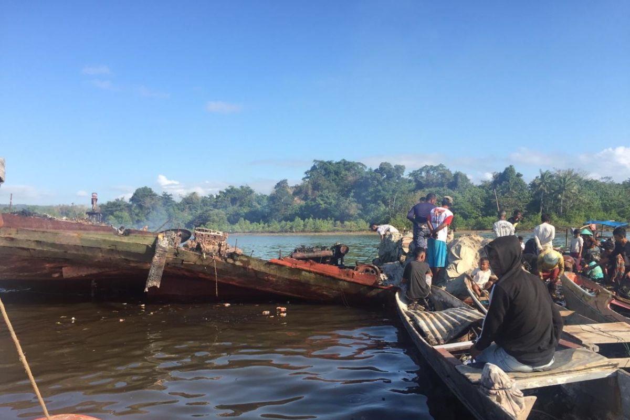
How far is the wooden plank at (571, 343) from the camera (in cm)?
488.9
